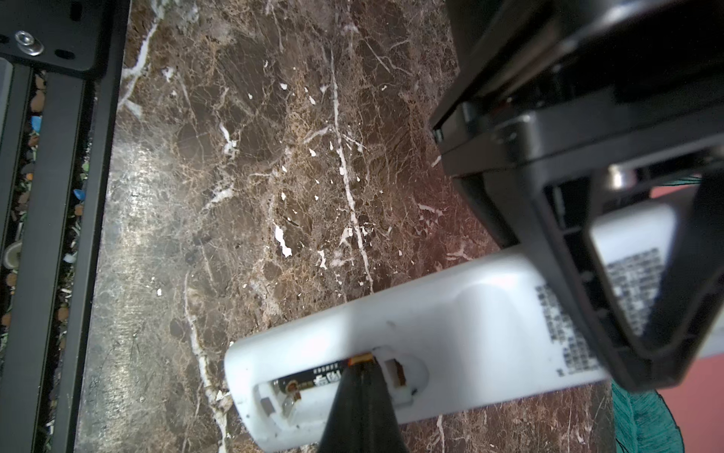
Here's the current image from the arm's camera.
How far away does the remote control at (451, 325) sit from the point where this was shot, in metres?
0.086
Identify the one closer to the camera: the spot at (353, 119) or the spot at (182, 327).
spot at (182, 327)
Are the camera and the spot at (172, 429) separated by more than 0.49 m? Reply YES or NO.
NO
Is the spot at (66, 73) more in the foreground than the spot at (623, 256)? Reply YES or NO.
NO
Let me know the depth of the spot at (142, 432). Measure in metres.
0.197
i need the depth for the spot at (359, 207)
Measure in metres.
0.287
